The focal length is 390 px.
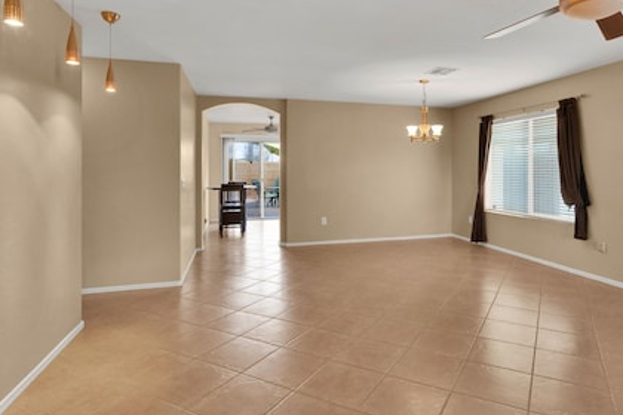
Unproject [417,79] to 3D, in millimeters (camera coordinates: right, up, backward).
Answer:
(1475, 1769, -5034)

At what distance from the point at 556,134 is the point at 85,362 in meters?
5.61

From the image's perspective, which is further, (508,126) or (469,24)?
(508,126)

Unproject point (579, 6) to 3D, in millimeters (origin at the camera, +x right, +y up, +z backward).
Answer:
(1342, 1007, -1707)

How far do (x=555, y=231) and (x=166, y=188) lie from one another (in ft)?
16.6

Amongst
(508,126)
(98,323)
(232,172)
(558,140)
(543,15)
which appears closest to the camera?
(543,15)

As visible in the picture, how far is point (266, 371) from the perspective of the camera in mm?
2746

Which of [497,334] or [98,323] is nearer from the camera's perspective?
[497,334]

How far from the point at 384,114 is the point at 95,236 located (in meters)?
4.99

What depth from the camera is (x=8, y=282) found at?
2515 millimetres

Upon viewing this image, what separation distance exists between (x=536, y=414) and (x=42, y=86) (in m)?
3.68

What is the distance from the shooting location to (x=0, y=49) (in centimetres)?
230

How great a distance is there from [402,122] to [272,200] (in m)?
5.99

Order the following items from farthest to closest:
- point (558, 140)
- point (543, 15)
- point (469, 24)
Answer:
point (558, 140) → point (469, 24) → point (543, 15)

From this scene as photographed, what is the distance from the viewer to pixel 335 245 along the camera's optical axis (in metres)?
7.02

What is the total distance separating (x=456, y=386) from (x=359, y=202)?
4922 mm

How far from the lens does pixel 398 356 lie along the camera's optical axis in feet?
9.31

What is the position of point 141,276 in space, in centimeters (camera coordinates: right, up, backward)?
(-187, -76, -472)

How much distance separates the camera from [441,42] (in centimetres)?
349

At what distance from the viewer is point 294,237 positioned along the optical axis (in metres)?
7.02

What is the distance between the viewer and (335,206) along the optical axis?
7.10 meters

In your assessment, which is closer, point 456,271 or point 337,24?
point 337,24

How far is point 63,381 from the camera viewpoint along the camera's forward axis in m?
2.79
